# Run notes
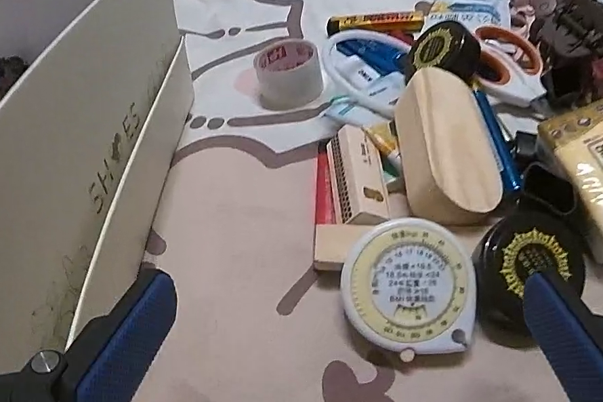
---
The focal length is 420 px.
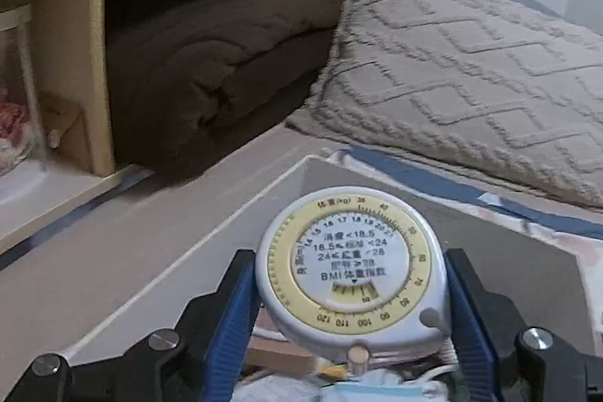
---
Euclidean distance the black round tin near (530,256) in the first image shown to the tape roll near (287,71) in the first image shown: 18.0 centimetres
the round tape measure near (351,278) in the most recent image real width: 5.0 centimetres
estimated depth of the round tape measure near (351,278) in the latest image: 10.5 centimetres
